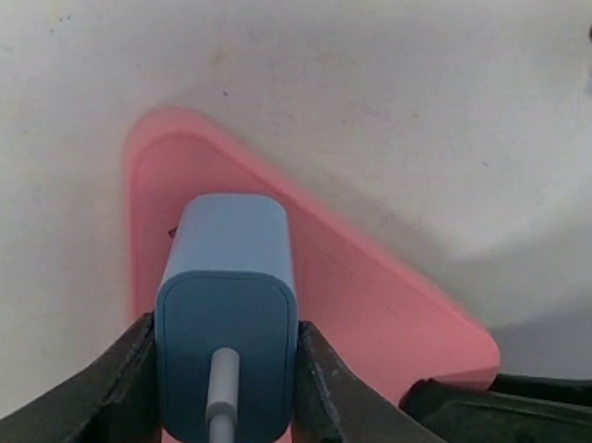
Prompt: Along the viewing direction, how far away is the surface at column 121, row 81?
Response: Approximately 182 millimeters.

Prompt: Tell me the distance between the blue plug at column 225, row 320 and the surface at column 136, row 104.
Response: Looks like 88 millimeters.

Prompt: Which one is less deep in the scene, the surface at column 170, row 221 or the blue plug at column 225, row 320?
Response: Pretty sure it's the blue plug at column 225, row 320.

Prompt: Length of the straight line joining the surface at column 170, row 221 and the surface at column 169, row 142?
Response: Close to 21 millimeters.

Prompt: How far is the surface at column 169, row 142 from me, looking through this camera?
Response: About 172 millimeters from the camera.

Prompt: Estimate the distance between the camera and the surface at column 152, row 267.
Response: That's 177 millimeters.

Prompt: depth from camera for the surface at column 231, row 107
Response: Roughly 198 millimeters.

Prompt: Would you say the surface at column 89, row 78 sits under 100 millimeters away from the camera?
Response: Nope.

